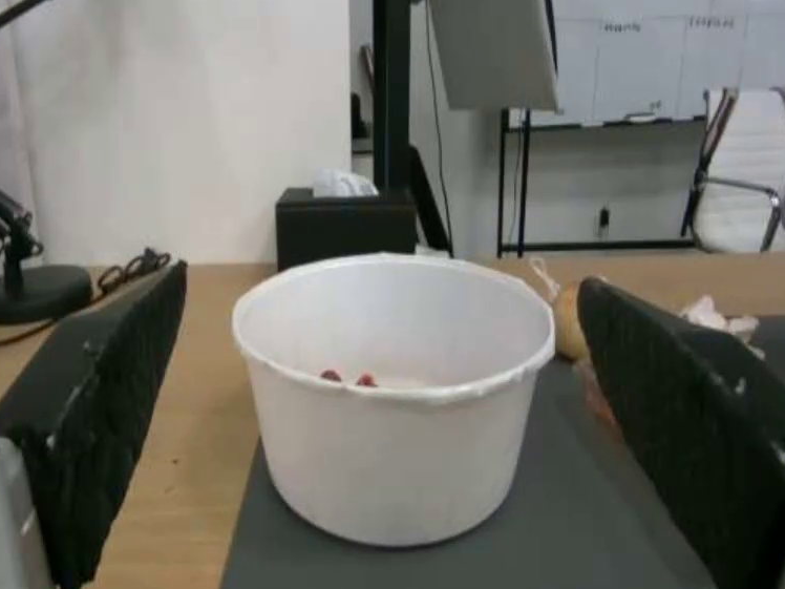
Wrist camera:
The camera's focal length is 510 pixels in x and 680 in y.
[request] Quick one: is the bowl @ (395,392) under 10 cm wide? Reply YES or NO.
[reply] NO
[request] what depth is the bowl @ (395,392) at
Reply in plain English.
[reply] Looking through the camera, the bowl @ (395,392) is about 264 mm away.
